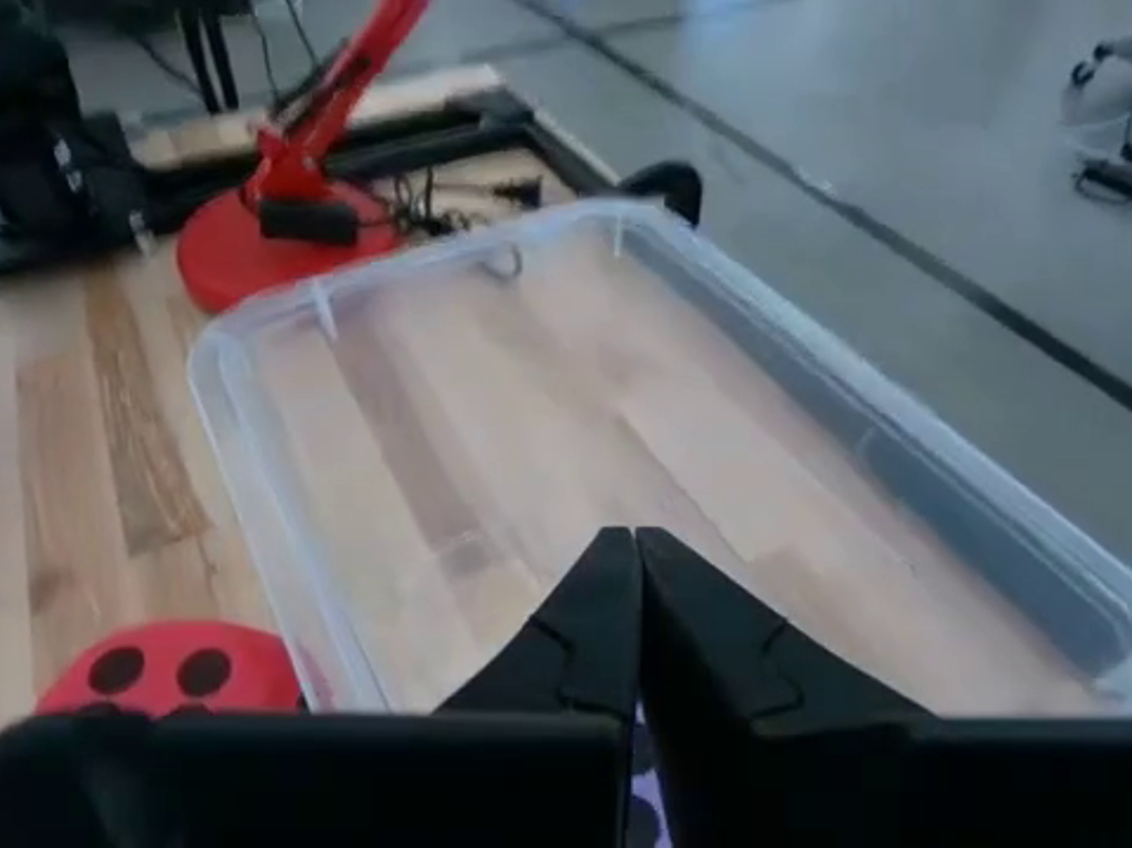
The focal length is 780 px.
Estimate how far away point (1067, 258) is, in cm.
205.5
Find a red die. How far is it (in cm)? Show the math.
Position in the image: (190, 667)
Opposite edges: (63, 674), (289, 663)
Size in pixels = sqrt((289 - 63)^2 + (674 - 663)^2) = 226 px
True size ≈ 7.0 cm
Depth = focal length * true size / size in pixels = 780 * 7.0 / 226 = 24.2 cm
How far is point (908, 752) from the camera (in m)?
0.037
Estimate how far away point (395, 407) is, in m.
0.444
